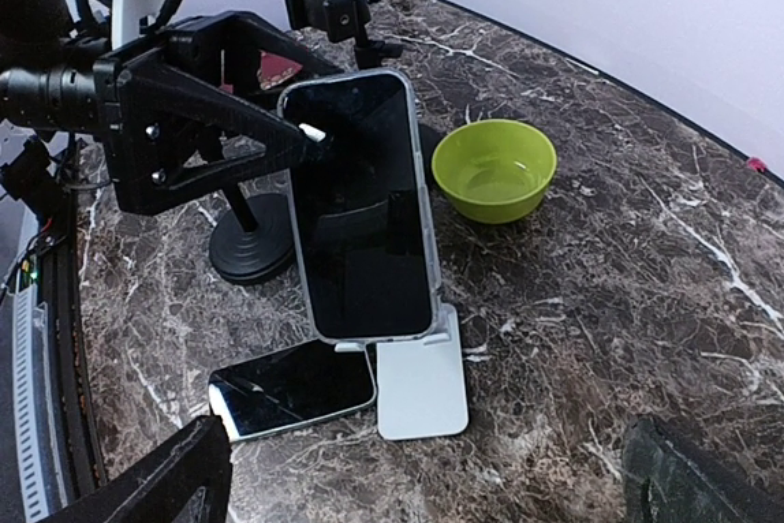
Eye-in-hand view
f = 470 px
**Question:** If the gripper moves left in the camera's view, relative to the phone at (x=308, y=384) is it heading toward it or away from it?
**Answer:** Toward it

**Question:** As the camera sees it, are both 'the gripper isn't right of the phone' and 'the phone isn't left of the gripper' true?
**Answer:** No

